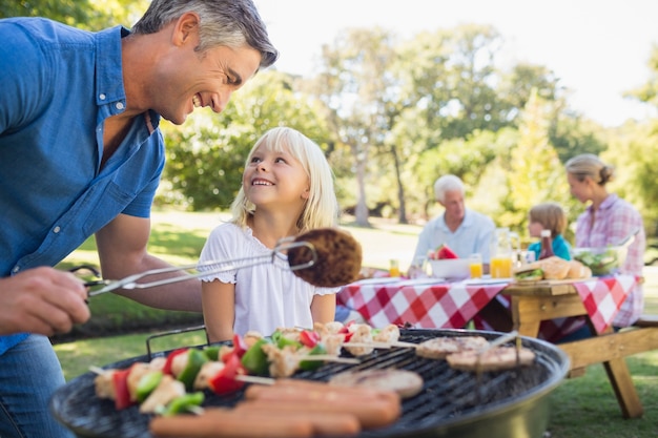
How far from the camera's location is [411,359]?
1.97 metres

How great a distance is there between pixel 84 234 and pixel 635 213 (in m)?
5.54

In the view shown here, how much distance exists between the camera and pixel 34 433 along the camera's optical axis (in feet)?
7.78

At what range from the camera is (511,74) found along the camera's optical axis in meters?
41.6

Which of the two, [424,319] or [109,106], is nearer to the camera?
[109,106]

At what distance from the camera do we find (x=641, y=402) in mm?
5438

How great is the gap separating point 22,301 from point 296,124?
722 inches

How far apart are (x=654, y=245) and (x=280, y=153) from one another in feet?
77.8

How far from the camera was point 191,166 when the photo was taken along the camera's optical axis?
17406 mm

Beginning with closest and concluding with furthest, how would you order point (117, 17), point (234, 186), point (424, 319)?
point (424, 319) → point (117, 17) → point (234, 186)

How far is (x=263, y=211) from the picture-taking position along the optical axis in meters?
3.04

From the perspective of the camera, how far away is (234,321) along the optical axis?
115 inches

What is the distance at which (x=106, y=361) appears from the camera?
720 cm

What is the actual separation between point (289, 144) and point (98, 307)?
7.49 metres

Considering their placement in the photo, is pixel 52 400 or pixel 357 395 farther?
pixel 52 400

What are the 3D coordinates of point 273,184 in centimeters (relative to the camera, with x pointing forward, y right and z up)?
(285, -24, 15)

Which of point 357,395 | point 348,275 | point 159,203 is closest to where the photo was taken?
point 357,395

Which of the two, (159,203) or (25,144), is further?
(159,203)

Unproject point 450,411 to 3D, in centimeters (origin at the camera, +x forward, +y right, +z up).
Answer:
(150, 28, -45)

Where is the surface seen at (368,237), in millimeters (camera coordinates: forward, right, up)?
(27031, 1649, -792)

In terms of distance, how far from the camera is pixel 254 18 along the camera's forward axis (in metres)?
2.26

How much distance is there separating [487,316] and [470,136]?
33.7 meters

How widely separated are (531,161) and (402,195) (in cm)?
1678
